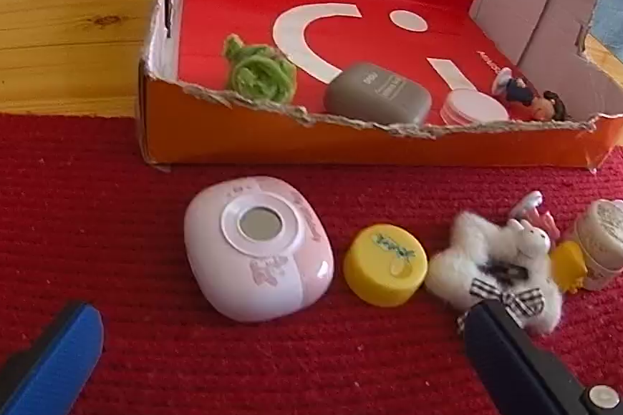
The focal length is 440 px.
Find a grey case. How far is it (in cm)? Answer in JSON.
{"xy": [376, 93], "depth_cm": 20.2}
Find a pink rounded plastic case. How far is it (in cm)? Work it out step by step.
Position in the image: (256, 257)
Endpoints: (193, 272), (321, 224)
Span in the image = sqrt((321 - 193)^2 + (272 - 224)^2) = 137 px
Physical span: about 4.5 cm
Depth = focal length * physical span / span in the image = 440 * 4.5 / 137 = 14.5 cm
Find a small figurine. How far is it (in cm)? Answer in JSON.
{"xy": [529, 96], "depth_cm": 24.8}
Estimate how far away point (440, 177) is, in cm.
20.9
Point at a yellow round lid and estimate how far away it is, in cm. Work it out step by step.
Position in the image: (387, 265)
Endpoints: (348, 247), (421, 284)
Span in the image = sqrt((421 - 348)^2 + (284 - 247)^2) = 82 px
Physical span: about 3.0 cm
Depth = focal length * physical span / span in the image = 440 * 3.0 / 82 = 16.1 cm
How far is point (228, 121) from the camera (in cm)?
16.0
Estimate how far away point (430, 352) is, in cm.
14.3
